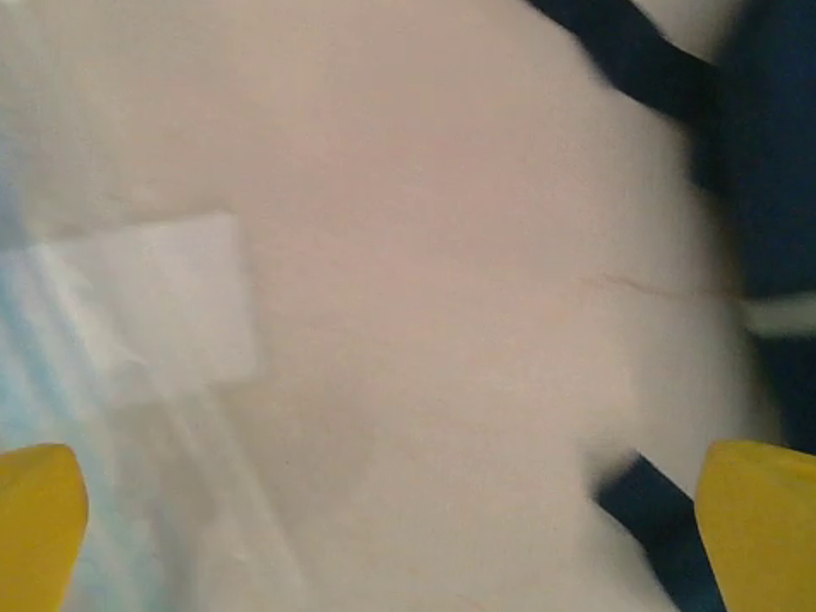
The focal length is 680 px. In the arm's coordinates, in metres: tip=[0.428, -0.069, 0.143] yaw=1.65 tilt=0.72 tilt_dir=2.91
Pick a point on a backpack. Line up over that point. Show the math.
Backpack: at (803, 120)
Spot straight below the gripper: (293, 419)
Offset right in the picture ≈ 0.143 m
Offset up in the picture ≈ 0.086 m
Picture right, in the arm's axes = (cos(yaw), sin(yaw)) = (cos(1.65), sin(1.65)) = (-0.079, 0.997)
Picture up, in the arm's axes = (-sin(yaw), cos(yaw)) = (-0.997, -0.079)
Move = offset right × picture right + offset up × picture up = 0.143 × (-0.079, 0.997) + 0.086 × (-0.997, -0.079) = (-0.097, 0.136) m
Goal = tip + move = (0.428, -0.069) + (-0.097, 0.136) = (0.331, 0.067) m
Distance to move = √((-0.097)² + 0.136²) = 0.167 m
Already lined up (within 0.02 m)? 0.167 ≥ 0.02, so no
